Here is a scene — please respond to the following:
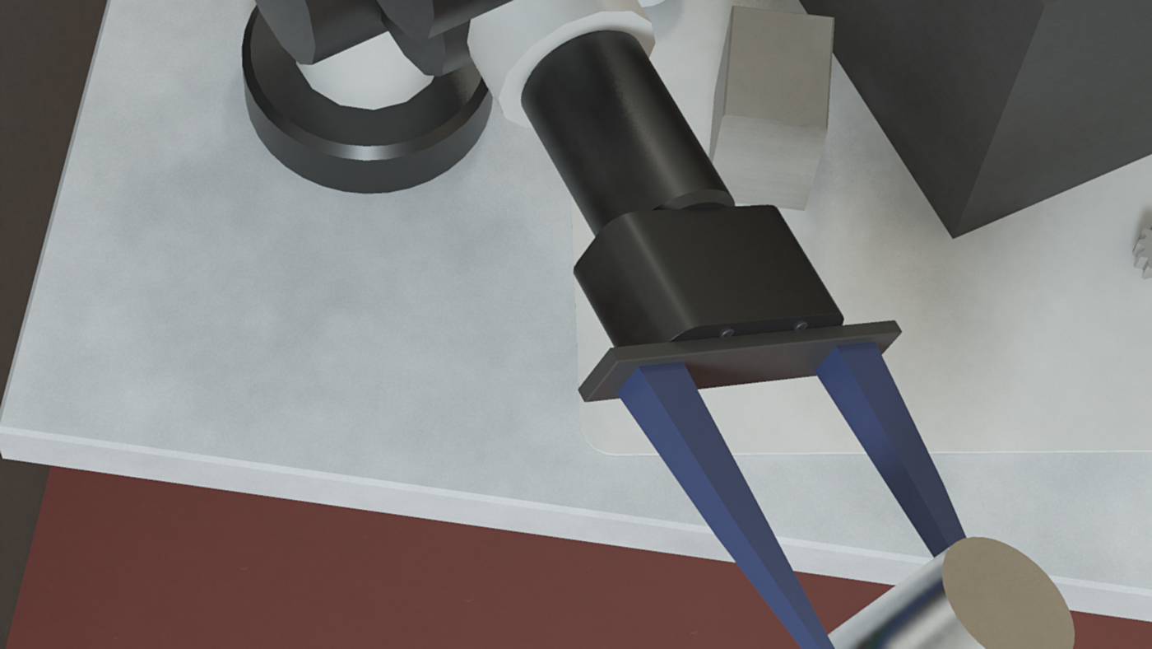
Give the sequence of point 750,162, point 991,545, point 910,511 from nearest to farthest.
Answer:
point 991,545
point 910,511
point 750,162

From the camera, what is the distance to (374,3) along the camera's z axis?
940 mm

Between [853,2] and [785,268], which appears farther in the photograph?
[853,2]

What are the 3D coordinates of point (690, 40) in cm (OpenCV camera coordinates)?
(5.0, -12.4, 109.3)

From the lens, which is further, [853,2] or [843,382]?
[853,2]

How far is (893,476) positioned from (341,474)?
0.250 m

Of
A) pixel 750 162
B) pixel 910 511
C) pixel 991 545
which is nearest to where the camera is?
pixel 991 545

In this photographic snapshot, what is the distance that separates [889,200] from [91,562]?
842mm

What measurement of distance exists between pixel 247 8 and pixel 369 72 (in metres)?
0.111

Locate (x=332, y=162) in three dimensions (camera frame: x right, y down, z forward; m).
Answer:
(-0.100, -0.066, 1.024)

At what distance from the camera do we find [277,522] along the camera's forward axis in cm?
174.9

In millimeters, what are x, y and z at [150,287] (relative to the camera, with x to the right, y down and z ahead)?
(-174, -15, 1020)

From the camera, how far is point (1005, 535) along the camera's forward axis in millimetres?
992

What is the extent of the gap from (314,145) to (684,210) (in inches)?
9.13

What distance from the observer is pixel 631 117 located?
33.62 inches

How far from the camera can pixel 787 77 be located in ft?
3.306

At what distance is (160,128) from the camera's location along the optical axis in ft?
3.464

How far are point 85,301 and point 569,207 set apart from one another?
0.670ft

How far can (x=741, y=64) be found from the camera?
1.009 metres

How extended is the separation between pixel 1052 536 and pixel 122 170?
411mm

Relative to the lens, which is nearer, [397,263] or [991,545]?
[991,545]

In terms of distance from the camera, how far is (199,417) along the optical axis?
994mm

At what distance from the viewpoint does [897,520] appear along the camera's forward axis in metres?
0.992
